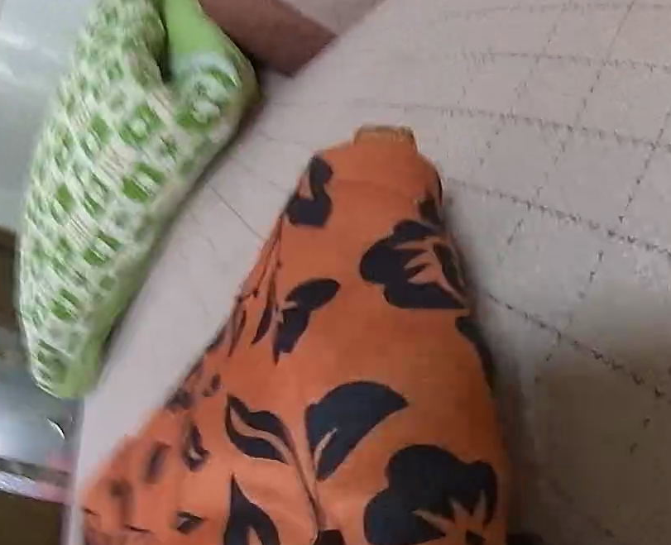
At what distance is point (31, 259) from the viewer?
0.526 m

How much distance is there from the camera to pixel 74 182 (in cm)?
46.4

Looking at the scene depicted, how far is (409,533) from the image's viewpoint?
0.280 feet

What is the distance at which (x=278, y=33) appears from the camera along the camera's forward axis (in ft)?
1.587

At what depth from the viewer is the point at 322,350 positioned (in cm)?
12.4

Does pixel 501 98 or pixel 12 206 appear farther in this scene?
pixel 12 206

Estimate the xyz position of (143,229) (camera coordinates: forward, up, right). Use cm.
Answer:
(47.4, 4.9, -18.6)

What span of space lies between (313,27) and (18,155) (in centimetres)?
88.8

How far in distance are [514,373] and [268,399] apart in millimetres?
69

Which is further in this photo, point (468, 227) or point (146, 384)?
point (146, 384)

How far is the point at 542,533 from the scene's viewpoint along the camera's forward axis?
0.103 meters

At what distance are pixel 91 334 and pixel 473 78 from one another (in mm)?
492

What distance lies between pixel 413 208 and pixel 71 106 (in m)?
0.458

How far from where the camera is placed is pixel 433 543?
0.084 meters

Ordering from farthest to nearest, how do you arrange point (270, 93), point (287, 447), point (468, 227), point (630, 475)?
point (270, 93) > point (468, 227) > point (287, 447) > point (630, 475)

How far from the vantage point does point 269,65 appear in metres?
0.521

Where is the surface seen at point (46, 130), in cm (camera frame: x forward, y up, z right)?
(49.7, 17.8, -32.5)

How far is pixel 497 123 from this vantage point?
0.648ft

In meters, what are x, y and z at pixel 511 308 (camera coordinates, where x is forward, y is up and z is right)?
(0.145, -0.010, 0.052)

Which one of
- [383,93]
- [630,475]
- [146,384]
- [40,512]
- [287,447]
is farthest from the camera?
[40,512]

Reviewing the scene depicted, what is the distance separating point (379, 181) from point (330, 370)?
0.066 m

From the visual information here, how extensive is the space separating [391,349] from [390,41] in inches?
12.28

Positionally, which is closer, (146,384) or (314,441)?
(314,441)
